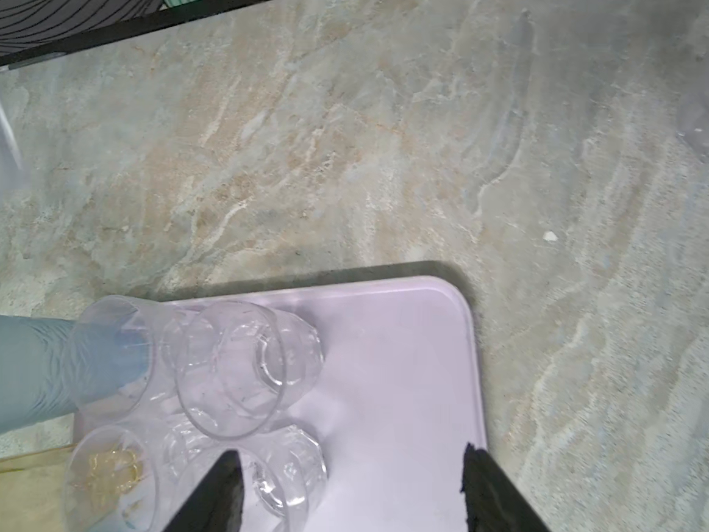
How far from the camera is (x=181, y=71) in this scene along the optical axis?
0.433 meters

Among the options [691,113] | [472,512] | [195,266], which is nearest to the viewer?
[472,512]

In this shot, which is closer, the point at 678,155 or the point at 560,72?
the point at 678,155

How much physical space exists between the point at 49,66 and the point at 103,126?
0.435ft

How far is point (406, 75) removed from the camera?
358 millimetres

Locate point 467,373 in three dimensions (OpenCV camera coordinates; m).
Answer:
(0.085, 0.074, 0.315)

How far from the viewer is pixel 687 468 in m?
0.275

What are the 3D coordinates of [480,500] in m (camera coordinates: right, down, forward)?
(0.025, 0.043, 0.084)

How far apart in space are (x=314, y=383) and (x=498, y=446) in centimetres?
14.6

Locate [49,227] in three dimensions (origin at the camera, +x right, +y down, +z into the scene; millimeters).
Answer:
(-347, -42, 463)

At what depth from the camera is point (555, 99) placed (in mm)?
321

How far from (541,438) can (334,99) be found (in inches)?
12.13

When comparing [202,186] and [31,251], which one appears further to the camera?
[31,251]

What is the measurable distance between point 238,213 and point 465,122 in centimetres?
22.1

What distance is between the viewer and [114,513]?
326 millimetres

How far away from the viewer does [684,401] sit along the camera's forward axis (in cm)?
27.9

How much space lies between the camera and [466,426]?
1.024 ft

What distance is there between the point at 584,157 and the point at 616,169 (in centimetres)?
2.3

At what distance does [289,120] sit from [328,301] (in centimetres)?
16.7

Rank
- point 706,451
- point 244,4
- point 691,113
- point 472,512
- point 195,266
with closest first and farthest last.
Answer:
point 472,512 < point 706,451 < point 691,113 < point 195,266 < point 244,4

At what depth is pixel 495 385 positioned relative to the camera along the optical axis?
31.2cm

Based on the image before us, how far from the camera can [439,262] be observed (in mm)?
333
